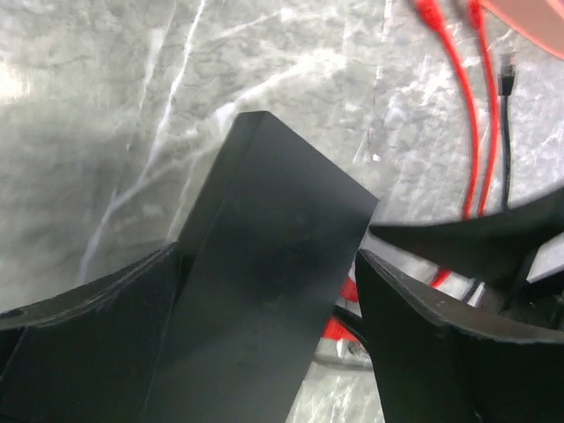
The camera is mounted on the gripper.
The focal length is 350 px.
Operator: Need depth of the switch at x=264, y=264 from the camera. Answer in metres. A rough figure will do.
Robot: Roughly 0.17 metres
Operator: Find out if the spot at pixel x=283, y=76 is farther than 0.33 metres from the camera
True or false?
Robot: False
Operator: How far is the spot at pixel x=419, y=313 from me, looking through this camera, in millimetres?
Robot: Roughly 82 millimetres
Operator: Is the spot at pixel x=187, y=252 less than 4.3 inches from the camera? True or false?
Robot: False
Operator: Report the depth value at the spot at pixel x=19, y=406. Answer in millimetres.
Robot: Roughly 64 millimetres
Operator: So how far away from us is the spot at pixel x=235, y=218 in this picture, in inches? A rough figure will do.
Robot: Roughly 6 inches
